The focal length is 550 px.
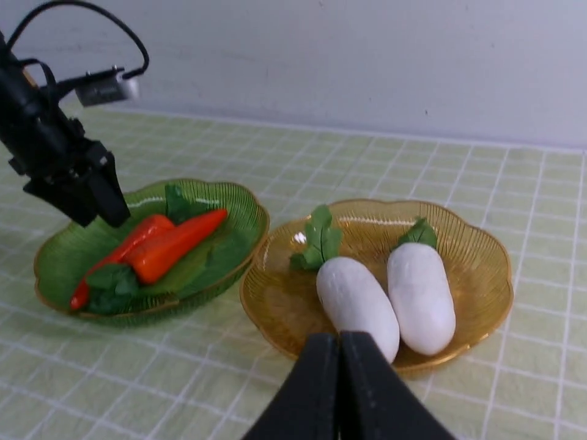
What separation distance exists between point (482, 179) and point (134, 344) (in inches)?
19.01

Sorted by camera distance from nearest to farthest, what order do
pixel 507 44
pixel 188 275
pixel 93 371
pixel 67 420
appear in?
1. pixel 67 420
2. pixel 93 371
3. pixel 188 275
4. pixel 507 44

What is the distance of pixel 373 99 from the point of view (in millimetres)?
872

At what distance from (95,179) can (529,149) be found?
0.59 metres

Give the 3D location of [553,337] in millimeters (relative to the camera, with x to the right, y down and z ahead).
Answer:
(231, 105, 484)

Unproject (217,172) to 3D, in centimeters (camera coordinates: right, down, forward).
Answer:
(-11.5, -7.3, 84.7)

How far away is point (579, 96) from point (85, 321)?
2.202 ft

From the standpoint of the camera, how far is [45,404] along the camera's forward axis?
1.629 feet

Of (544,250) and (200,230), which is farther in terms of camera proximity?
(200,230)

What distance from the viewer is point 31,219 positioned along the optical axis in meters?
0.79

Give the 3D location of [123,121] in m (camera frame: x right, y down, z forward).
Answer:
(-0.319, -0.185, 1.070)

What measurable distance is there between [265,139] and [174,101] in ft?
0.79

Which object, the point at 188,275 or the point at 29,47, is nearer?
the point at 188,275

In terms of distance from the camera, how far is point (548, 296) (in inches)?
20.88

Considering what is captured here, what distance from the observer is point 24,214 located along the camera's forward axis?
808mm

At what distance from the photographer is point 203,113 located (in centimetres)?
104.7

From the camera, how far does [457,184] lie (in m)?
0.73

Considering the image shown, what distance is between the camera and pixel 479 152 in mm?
800

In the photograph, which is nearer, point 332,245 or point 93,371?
point 93,371

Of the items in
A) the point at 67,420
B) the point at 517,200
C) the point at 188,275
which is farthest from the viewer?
the point at 517,200

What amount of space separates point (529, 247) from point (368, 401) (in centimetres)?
56.9

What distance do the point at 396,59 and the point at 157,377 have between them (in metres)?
0.56

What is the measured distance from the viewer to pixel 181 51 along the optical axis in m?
0.99
